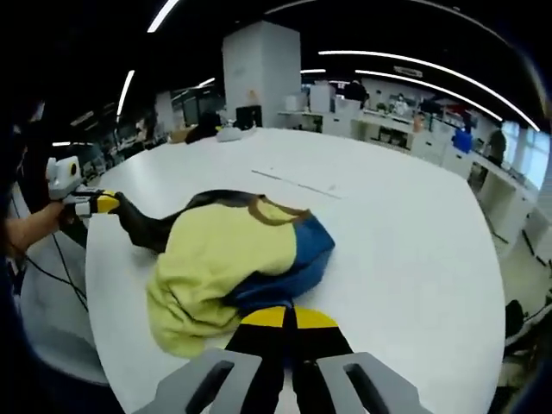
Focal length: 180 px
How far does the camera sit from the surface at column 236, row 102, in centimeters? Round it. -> Roughly 285 cm.
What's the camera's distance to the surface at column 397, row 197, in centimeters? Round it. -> Roughly 40 cm.
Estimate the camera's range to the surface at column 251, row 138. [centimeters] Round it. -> Roughly 94 cm.
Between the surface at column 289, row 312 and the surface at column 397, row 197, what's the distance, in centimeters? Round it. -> Roughly 43 cm.
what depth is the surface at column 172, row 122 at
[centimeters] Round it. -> Roughly 409 cm.
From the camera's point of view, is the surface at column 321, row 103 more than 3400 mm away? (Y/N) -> N.
